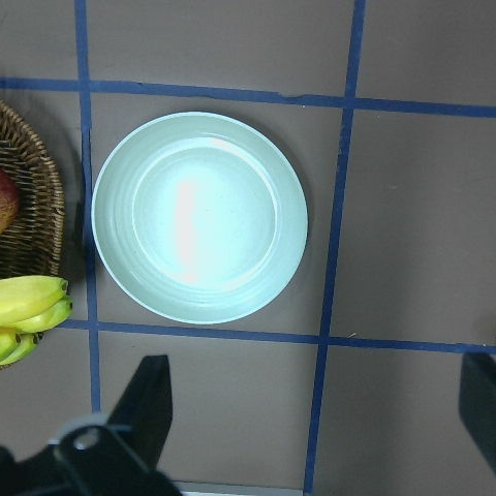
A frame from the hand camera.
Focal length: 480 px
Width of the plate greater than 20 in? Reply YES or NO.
NO
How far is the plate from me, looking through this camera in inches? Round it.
18 in
